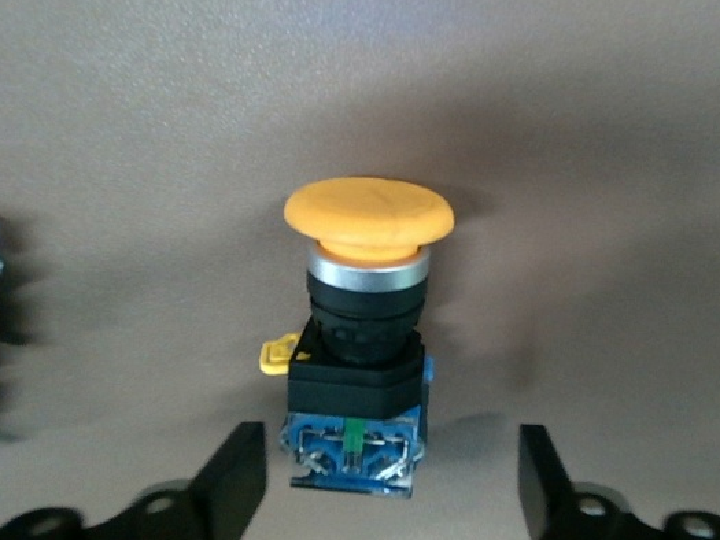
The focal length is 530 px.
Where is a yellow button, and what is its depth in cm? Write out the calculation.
Position in the image: (375, 221)
Edges: (284, 210), (452, 229)
Size in the image = sqrt((452 - 284)^2 + (229 - 210)^2) = 169 px
Actual size ≈ 3.8 cm
Distance = focal length * actual size / size in the image = 530 * 3.8 / 169 = 11.9 cm
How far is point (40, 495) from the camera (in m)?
0.174
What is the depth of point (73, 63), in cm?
13.3
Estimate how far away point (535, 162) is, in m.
0.139
